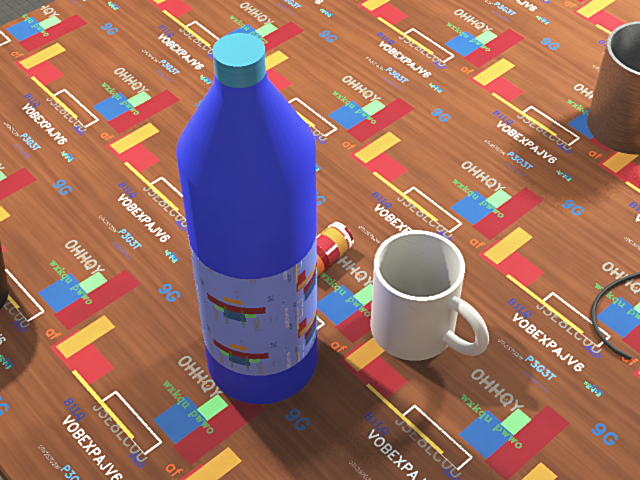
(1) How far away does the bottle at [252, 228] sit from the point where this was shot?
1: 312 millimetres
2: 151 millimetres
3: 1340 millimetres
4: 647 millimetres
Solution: 4: 647 millimetres
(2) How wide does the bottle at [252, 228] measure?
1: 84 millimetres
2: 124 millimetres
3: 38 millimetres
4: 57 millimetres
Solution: 1: 84 millimetres
